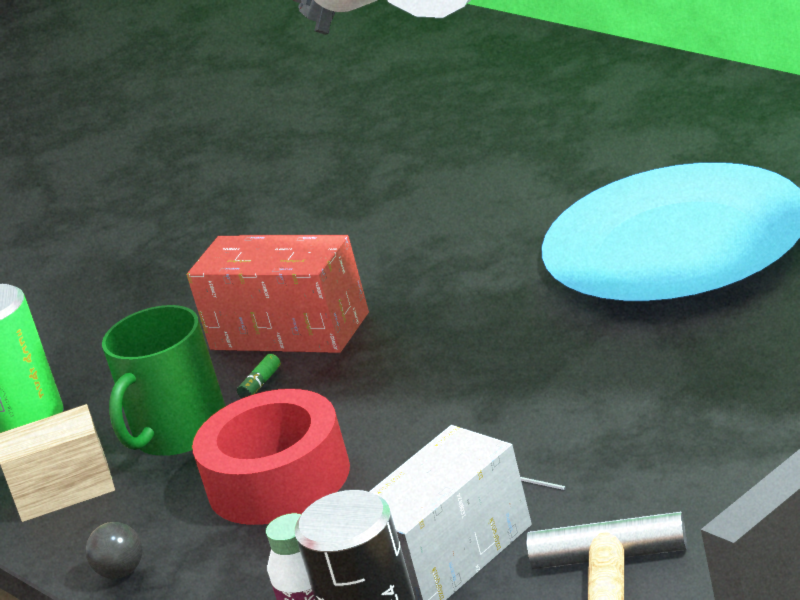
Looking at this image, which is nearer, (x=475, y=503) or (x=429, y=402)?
(x=475, y=503)

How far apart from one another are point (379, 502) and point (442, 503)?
8.3cm

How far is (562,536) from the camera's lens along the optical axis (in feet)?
5.443

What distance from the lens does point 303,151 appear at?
7.734 ft

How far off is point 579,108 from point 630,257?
32.0 cm

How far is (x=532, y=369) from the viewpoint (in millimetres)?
1907

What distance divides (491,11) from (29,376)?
809mm

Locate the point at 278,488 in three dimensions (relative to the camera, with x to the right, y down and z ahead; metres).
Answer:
(-0.092, 0.143, 1.786)

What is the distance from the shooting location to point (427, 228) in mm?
2157

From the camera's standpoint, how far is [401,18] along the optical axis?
102.10 inches

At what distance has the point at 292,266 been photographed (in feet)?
6.503

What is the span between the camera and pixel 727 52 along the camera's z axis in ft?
7.593

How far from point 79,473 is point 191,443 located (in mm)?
97

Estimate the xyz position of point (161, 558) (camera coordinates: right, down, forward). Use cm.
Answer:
(-18.2, 19.8, 179.4)

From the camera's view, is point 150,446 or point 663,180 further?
point 663,180

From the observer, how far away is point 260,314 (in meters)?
2.008
